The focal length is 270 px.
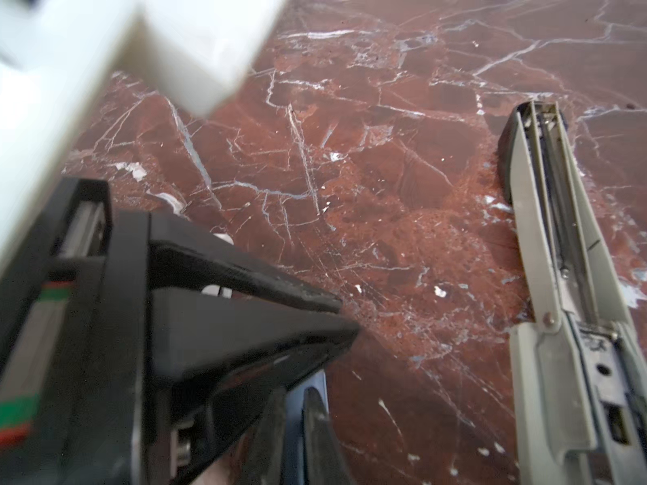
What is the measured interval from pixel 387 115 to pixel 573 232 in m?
0.157

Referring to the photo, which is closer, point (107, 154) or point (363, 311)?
point (363, 311)

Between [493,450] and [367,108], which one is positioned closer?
[493,450]

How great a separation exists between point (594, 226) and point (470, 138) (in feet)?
0.346

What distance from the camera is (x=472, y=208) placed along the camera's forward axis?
185 mm

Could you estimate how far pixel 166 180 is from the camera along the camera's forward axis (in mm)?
225

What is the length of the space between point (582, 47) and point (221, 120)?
0.334 m

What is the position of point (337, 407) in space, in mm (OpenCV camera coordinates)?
(6, 71, 126)

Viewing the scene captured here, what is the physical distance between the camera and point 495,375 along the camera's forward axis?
132 millimetres

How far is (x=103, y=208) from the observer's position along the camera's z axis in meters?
0.086

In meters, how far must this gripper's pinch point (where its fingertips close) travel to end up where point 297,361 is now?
0.014

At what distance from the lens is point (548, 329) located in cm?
12.2

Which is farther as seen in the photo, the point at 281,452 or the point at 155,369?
the point at 281,452

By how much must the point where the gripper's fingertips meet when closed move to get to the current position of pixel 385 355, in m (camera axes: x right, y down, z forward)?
(0.042, 0.001, 0.045)

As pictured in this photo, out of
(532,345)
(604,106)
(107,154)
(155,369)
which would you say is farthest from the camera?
(107,154)

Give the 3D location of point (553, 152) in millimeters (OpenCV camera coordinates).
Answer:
(124, -46, 166)

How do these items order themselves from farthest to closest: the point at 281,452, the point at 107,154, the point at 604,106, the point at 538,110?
the point at 107,154 > the point at 604,106 > the point at 538,110 > the point at 281,452

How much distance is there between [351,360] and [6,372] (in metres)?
0.124

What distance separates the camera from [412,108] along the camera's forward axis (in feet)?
0.818

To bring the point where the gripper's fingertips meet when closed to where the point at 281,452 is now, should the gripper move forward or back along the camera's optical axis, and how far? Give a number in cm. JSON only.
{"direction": "back", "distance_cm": 2.7}

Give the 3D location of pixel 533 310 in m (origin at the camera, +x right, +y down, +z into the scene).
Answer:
(0.101, 0.031, 0.148)

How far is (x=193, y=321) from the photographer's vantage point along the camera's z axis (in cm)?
5.8

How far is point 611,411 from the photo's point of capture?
101 millimetres

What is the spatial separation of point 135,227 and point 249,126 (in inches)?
8.33

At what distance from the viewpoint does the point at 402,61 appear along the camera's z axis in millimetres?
296

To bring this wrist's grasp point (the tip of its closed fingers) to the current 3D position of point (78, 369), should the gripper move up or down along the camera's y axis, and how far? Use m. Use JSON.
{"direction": "up", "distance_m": 0.032}

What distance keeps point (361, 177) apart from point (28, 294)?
190 mm
